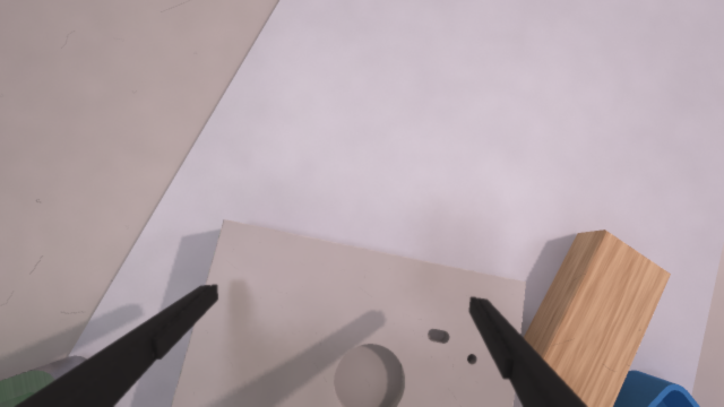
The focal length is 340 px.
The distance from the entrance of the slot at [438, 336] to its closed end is 6 millimetres.
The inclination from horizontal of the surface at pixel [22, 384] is 0°.
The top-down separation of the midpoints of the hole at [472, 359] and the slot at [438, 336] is 17 millimetres.
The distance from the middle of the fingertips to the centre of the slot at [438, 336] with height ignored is 45 millimetres.
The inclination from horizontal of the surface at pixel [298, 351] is 0°.
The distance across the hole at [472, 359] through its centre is 4 millimetres.
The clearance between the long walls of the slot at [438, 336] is 5 millimetres.
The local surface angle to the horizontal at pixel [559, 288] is 90°.
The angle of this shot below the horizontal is 78°.
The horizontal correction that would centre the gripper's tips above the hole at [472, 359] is 61 millimetres.
